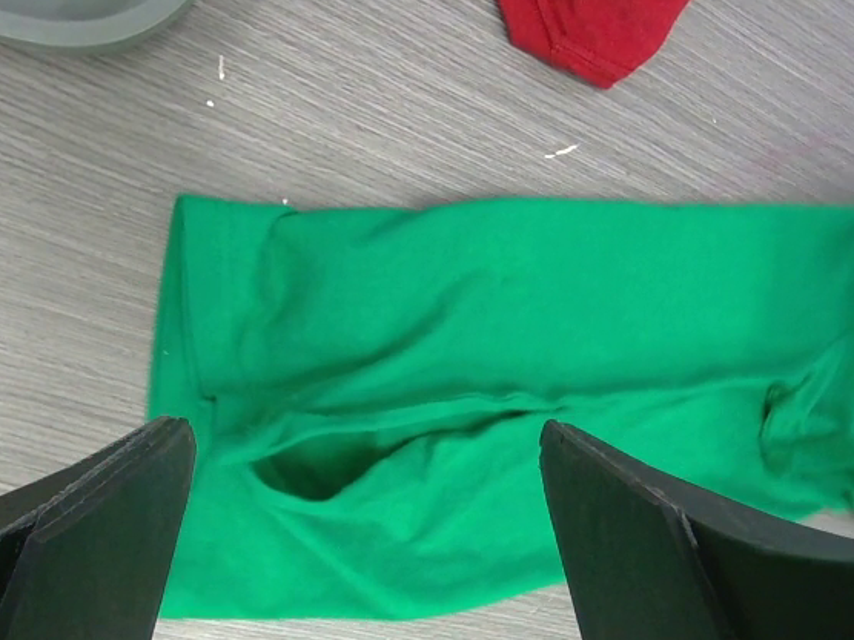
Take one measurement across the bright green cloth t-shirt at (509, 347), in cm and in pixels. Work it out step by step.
True size: about 22.5 cm
Edges: (509, 200), (509, 596)
Size in the image = 596 - 200 = 396 px
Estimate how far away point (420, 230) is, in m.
0.313
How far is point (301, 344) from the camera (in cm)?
29.9
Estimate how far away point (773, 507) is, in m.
0.400
